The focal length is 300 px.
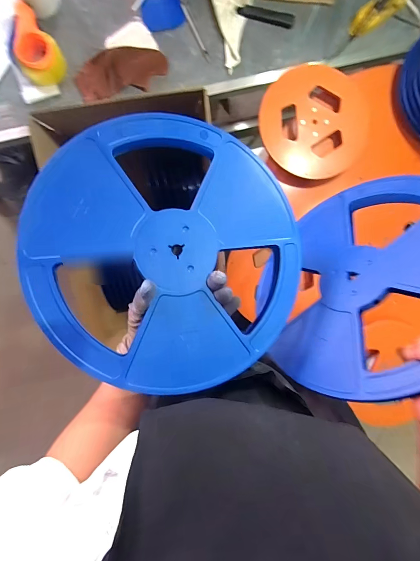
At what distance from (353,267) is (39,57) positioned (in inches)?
34.13

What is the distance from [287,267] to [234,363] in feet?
0.453

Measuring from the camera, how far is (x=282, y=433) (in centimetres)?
25.5

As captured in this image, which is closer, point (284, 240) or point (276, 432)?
point (276, 432)

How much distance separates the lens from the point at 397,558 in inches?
6.80

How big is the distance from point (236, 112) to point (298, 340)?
3.125 feet

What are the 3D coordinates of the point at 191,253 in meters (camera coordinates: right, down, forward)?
(-0.023, -0.032, 0.357)

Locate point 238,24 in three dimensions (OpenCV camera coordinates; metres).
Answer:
(0.075, -0.677, 0.785)

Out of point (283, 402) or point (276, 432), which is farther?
point (283, 402)

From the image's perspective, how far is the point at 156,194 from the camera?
0.850 meters

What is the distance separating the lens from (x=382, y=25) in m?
0.831

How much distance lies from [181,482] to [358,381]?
240mm

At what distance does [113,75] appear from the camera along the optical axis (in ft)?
2.503

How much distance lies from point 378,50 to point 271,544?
117.8 centimetres

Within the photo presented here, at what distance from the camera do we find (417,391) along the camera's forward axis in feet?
0.989

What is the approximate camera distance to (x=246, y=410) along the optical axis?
0.280 m

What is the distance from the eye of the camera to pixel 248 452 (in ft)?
0.762

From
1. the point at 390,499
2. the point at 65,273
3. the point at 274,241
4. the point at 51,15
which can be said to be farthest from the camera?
the point at 51,15

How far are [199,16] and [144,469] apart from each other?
1.005 metres

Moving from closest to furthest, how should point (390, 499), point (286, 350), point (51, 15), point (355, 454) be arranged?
point (390, 499) → point (355, 454) → point (286, 350) → point (51, 15)

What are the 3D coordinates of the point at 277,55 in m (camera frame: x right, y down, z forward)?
(0.181, -0.606, 0.799)

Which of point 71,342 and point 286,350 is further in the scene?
point 286,350

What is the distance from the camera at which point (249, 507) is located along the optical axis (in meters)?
0.191
